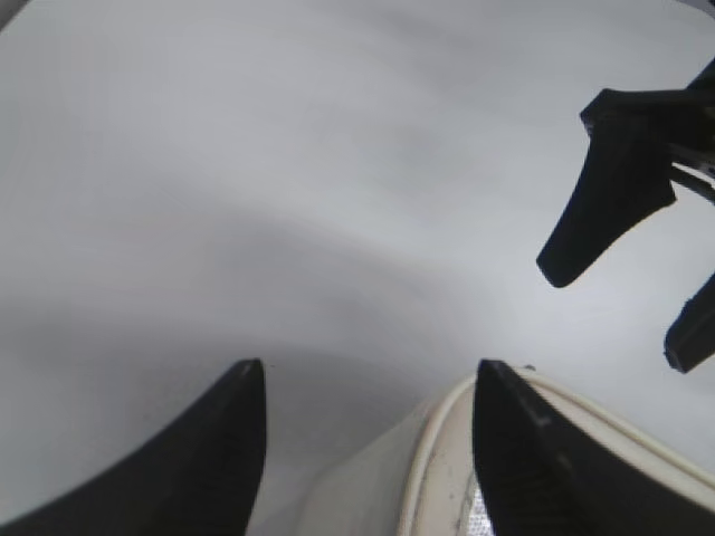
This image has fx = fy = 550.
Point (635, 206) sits 24 centimeters from the camera.
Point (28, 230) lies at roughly 32 centimeters from the camera.
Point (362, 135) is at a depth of 42 centimeters.
